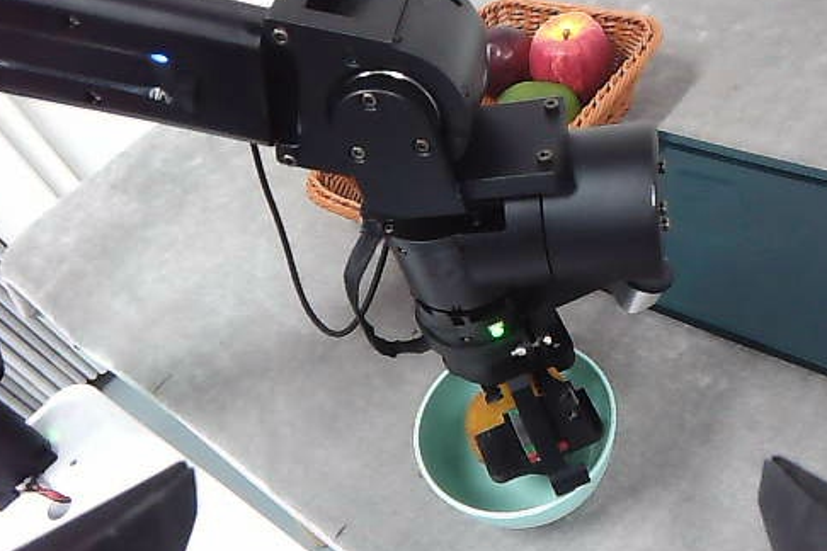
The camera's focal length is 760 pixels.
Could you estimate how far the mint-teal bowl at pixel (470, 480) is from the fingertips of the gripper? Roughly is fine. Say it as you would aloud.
thirty-five centimetres
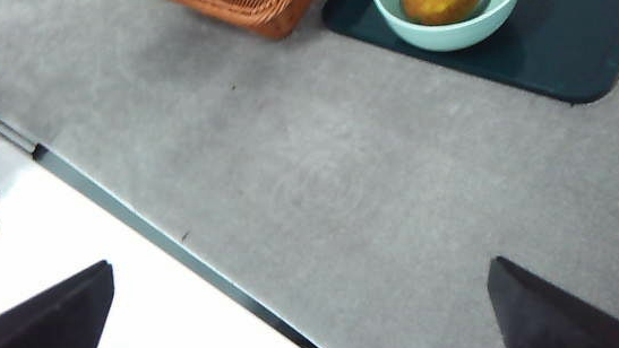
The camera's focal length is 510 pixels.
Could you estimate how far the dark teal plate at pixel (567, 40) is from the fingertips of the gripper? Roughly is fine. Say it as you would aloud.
thirty-eight centimetres
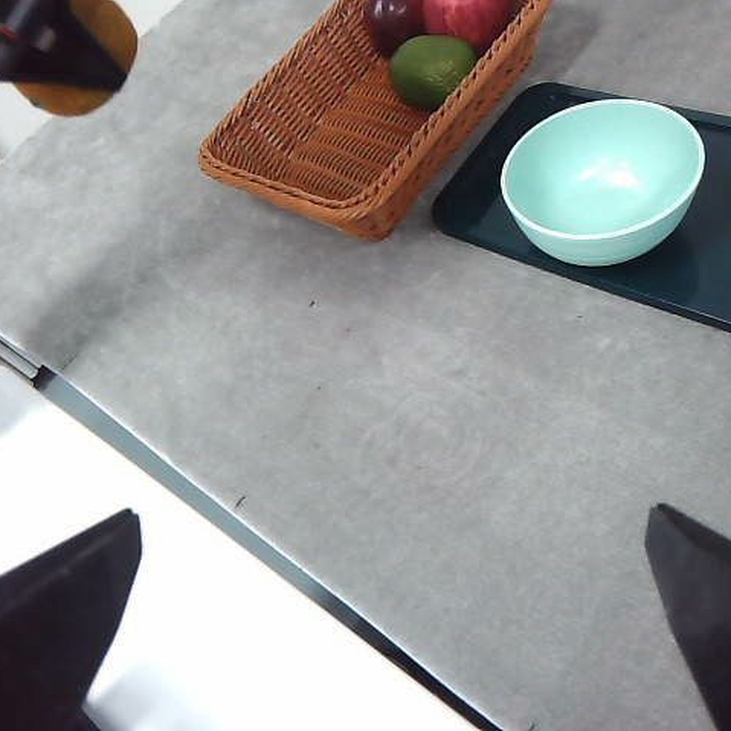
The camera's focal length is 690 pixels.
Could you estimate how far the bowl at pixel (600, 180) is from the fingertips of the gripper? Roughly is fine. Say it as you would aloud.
forty-two centimetres
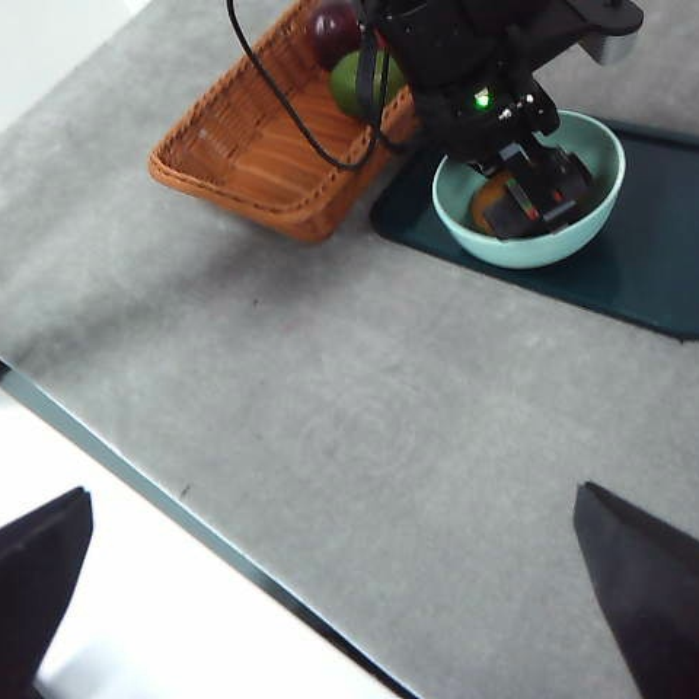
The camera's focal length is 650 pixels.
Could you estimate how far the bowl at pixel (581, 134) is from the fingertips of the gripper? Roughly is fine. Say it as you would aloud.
forty centimetres
